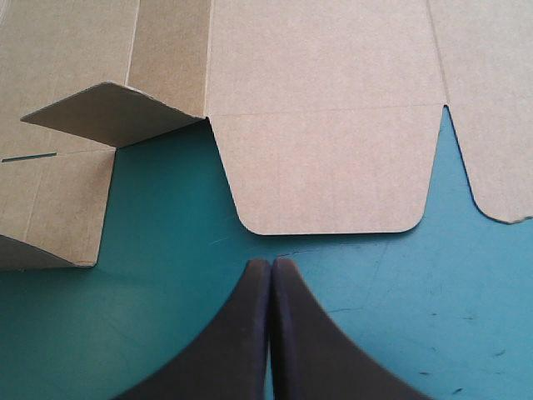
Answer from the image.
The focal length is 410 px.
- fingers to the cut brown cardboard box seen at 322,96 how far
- 0.237 m.
